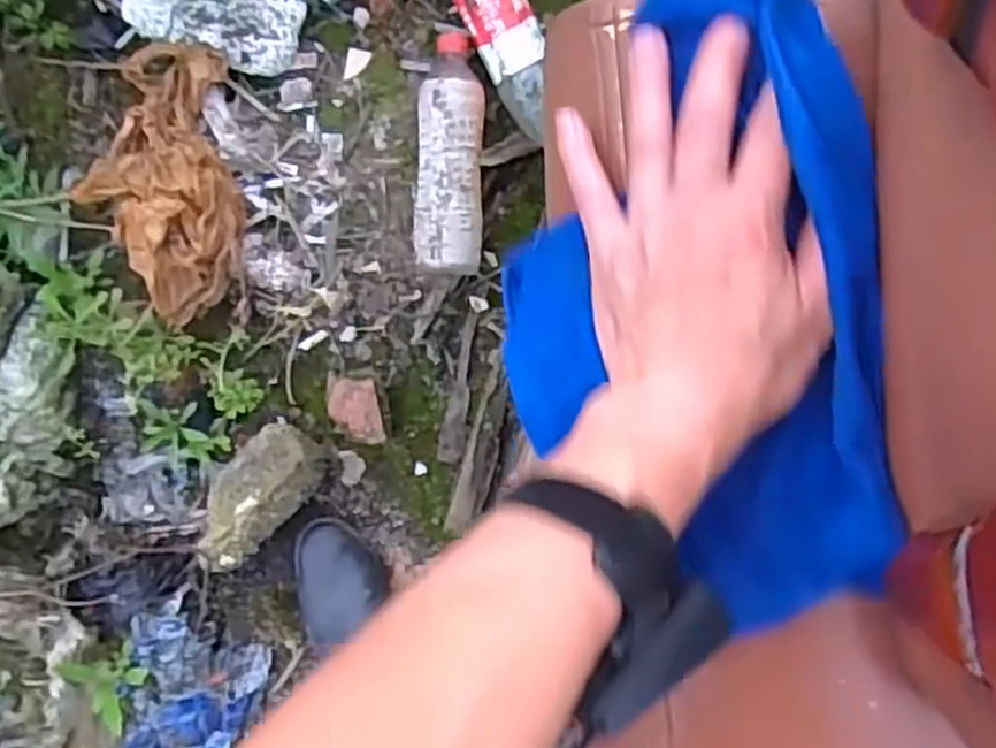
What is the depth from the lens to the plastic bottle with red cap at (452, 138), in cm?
88.9
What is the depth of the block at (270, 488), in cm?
93.9
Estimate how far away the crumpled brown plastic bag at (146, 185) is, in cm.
86.6
